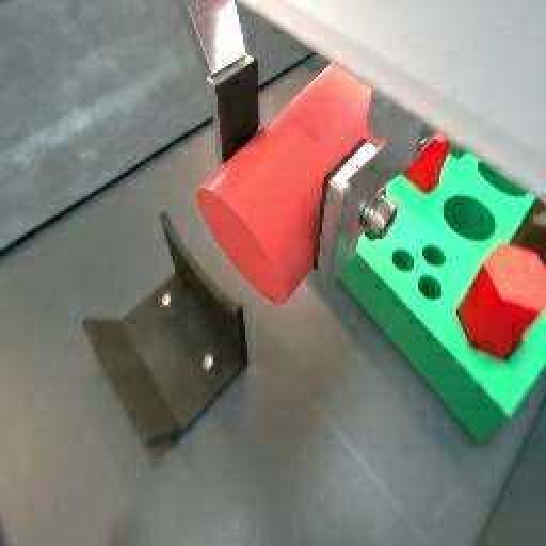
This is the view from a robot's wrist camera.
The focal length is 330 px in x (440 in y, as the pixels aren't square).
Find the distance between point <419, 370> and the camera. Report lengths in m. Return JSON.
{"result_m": 0.317}
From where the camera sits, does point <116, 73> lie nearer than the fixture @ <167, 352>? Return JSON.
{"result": false}
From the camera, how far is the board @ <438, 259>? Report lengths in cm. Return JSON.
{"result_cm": 33.4}
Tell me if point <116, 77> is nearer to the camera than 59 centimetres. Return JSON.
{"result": true}
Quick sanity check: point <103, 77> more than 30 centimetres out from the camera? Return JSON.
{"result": true}
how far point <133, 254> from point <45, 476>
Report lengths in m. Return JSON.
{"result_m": 0.191}
